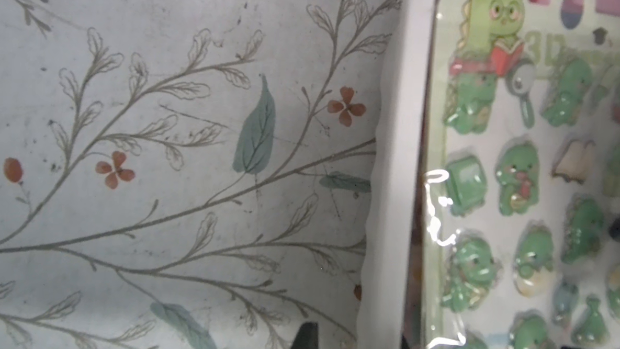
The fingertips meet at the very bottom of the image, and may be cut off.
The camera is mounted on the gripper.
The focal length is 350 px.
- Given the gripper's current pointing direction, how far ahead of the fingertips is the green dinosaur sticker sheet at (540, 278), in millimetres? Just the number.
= 14
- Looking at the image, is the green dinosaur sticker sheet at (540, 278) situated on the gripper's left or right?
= right
